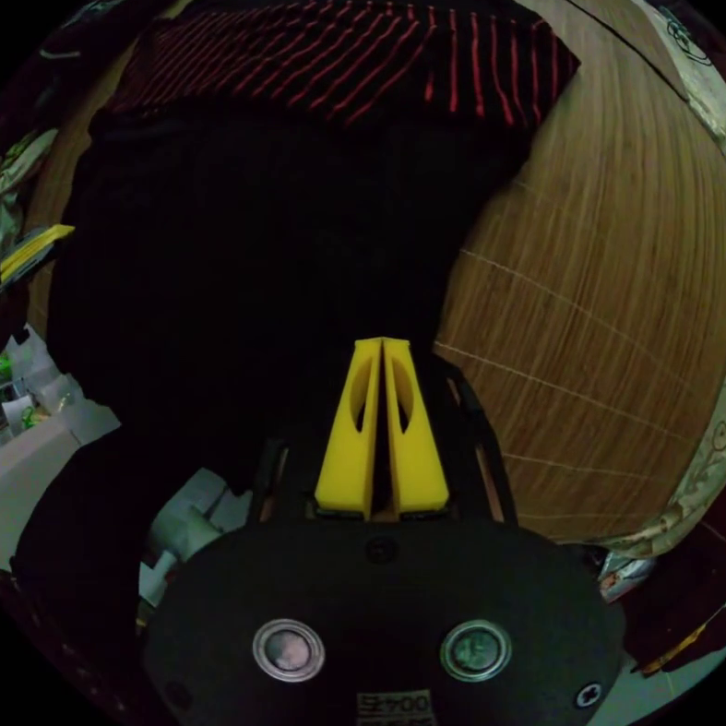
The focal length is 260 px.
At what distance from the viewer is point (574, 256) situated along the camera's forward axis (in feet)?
0.461

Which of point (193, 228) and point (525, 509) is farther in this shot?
point (525, 509)

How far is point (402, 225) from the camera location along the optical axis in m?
0.145

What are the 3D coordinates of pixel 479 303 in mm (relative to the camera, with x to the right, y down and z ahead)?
(77, -39, 157)

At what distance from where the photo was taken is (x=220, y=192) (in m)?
0.149

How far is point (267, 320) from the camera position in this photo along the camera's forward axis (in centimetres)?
16.9

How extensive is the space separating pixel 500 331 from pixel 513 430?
0.268 ft

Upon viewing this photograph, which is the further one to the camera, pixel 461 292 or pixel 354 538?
pixel 461 292

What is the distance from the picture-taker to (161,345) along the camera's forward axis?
7.17 inches

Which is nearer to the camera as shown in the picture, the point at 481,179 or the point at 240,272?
the point at 481,179

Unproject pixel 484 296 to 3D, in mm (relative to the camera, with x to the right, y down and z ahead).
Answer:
(81, -44, 156)

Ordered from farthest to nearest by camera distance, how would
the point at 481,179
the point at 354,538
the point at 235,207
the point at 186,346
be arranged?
the point at 186,346 → the point at 235,207 → the point at 481,179 → the point at 354,538

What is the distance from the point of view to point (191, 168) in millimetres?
144

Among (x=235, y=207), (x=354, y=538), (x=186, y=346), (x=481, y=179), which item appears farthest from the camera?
(x=186, y=346)

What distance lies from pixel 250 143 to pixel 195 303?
12.6 centimetres

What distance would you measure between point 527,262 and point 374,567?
189mm

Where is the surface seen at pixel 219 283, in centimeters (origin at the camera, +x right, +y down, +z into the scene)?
(-10.5, -5.6, 16.6)

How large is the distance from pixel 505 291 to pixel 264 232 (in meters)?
0.169

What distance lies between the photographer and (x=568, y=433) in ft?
0.576

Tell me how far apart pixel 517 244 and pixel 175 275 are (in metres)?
0.257

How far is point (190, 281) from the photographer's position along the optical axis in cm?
16.7

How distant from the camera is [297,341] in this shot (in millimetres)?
171

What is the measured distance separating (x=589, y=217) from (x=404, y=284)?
16.6 centimetres
